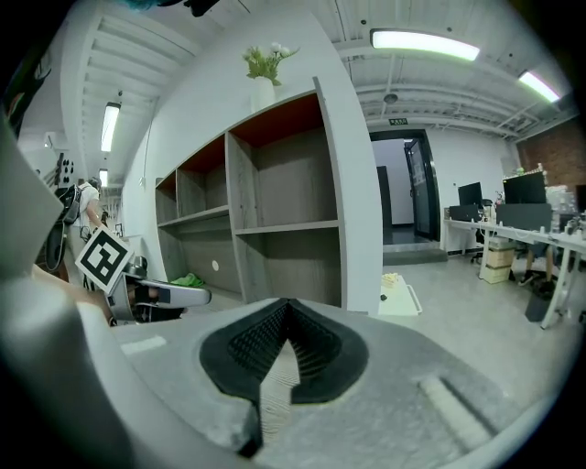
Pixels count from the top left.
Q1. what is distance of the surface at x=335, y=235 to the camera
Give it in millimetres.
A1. Around 356 millimetres.

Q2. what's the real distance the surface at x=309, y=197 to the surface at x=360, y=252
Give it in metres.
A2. Around 0.202 metres.

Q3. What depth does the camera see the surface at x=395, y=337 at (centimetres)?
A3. Around 4.8 centimetres.

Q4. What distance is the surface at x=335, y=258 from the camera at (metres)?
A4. Around 0.365 metres.

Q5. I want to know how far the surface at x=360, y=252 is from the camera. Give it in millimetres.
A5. Around 340 millimetres.

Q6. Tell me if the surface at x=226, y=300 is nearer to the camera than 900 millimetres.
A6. Yes.

